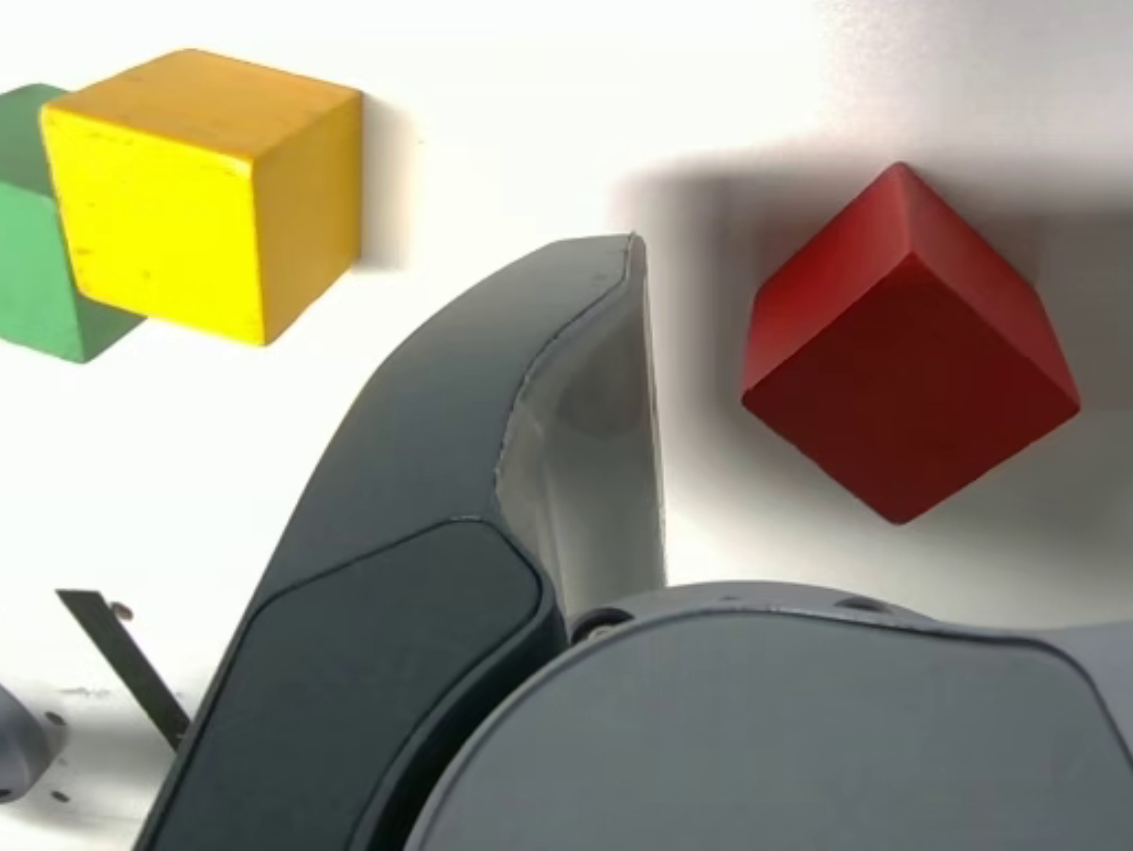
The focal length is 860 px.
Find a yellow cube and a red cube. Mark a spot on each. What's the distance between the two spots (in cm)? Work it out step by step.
Yellow cube: at (208, 168), depth ≈ 14.7 cm
Red cube: at (902, 356), depth ≈ 13.7 cm
Gap in the image plane ≈ 12.0 cm
Depth gap = 14.7 - 13.7 = 1.0 cm
Total distance = sqrt(gap in the image plane^2 + depth gap^2) = sqrt(12.0^2 + 1.0^2) = 12.0 cm
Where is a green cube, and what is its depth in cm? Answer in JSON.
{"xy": [7, 287], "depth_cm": 17.3}
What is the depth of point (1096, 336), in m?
0.17
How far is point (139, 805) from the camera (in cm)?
37.8
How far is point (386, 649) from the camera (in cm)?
6.6
